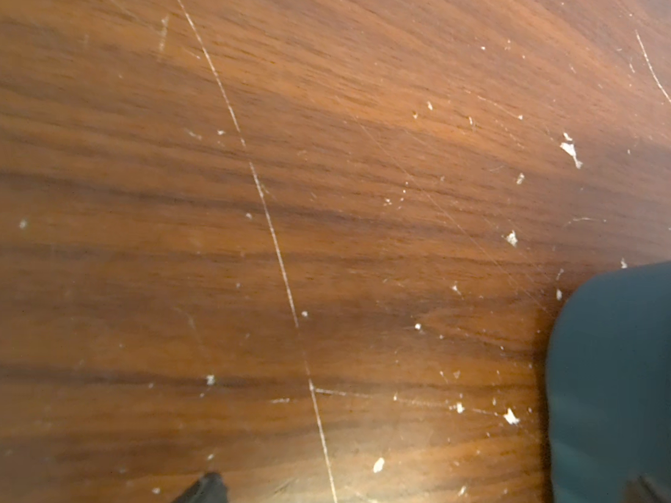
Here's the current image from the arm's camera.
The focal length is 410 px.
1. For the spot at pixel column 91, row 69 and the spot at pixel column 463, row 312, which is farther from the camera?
the spot at pixel column 463, row 312
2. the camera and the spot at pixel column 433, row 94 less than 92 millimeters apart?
no
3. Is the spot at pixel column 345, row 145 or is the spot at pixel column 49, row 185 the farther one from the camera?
the spot at pixel column 345, row 145
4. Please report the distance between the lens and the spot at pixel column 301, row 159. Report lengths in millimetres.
roughly 134 millimeters
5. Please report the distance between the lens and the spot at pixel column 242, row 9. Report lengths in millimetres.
roughly 131 millimeters
